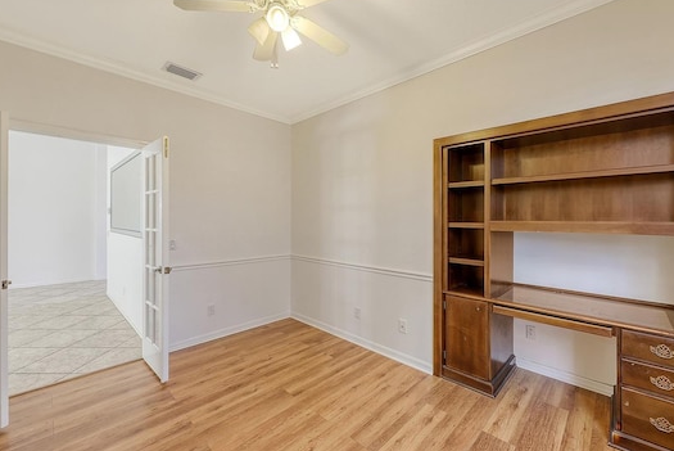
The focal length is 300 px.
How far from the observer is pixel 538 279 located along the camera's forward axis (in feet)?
7.97

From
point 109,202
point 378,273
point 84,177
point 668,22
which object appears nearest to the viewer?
point 668,22

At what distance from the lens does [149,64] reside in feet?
8.81

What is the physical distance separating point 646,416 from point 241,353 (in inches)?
118

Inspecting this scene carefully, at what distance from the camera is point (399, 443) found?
1842 millimetres

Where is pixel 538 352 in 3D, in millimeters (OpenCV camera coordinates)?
(1671, 1052, 2484)

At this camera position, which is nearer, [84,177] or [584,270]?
[584,270]

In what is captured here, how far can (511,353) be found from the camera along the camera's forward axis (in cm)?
258

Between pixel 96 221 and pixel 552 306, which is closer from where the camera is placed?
pixel 552 306

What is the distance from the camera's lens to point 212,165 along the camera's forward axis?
3.35 meters

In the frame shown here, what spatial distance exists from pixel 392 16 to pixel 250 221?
2624mm

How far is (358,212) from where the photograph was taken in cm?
324

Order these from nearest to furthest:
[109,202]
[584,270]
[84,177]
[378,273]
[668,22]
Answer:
[668,22] → [584,270] → [378,273] → [109,202] → [84,177]

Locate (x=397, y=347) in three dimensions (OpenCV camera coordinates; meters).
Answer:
(0.58, 1.17, 2.90)

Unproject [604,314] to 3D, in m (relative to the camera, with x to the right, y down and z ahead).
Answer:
(1.67, 0.55, 1.86)

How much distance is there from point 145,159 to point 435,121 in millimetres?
2697

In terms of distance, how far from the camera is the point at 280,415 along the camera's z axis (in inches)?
82.7

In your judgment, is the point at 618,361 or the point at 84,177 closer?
the point at 618,361

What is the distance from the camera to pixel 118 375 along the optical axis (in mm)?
2638

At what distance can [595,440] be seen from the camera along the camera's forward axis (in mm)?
1818

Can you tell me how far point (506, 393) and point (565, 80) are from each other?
2302 millimetres

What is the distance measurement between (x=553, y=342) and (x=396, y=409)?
1390 millimetres

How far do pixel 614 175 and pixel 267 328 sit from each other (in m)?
3.55
